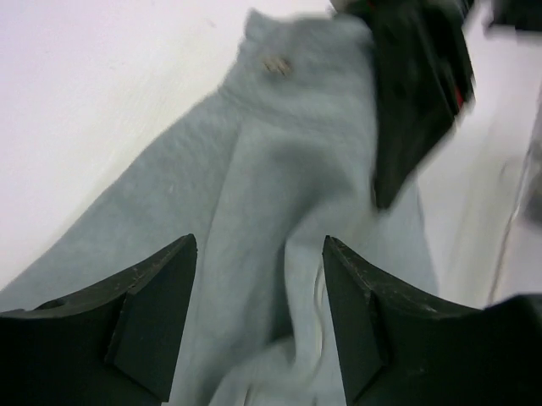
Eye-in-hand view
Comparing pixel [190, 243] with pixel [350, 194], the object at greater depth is pixel [350, 194].
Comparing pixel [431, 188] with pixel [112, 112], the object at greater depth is pixel [431, 188].
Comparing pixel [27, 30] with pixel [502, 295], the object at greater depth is pixel [502, 295].
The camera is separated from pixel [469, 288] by 433mm.
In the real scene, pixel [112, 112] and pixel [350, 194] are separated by 290mm, point to point.
